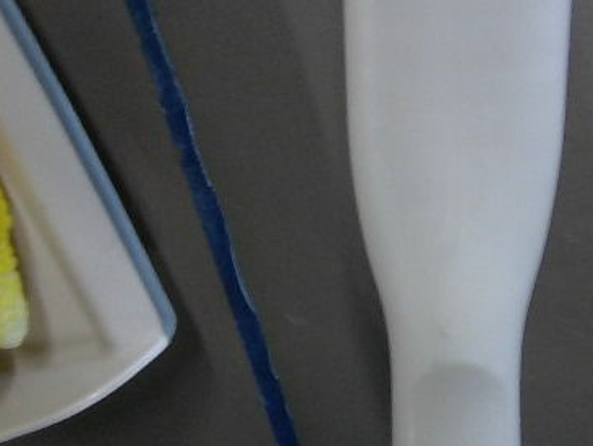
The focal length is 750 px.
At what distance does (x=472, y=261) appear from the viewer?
12.4 cm

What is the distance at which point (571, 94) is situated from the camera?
0.254 meters

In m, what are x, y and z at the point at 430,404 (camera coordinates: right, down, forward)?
(0.023, 0.031, 0.126)

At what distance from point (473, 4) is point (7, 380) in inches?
10.71

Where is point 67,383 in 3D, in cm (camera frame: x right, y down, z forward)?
(-9.3, 6.6, 32.3)

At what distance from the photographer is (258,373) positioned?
1.050 feet

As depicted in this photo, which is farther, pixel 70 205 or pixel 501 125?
pixel 70 205

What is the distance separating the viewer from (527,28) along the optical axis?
12.0cm

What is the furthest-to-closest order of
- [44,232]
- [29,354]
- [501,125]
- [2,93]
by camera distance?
[29,354]
[44,232]
[2,93]
[501,125]

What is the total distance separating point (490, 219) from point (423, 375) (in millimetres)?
29

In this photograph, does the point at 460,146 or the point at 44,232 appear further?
the point at 44,232

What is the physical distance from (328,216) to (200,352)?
0.275 feet

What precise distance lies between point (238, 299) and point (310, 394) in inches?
2.02

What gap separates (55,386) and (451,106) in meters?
0.252

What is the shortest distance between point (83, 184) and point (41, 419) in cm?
10.6

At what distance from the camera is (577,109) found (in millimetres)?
256

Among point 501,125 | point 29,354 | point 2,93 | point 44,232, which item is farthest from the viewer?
point 29,354

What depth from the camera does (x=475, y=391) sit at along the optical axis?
4.90 inches

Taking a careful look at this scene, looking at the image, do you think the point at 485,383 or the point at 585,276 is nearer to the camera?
the point at 485,383

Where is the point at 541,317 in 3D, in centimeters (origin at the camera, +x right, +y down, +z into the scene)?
(9.6, 3.7, 28.5)

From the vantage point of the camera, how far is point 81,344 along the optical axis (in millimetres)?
316

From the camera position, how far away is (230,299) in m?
0.311

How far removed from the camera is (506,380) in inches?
4.99
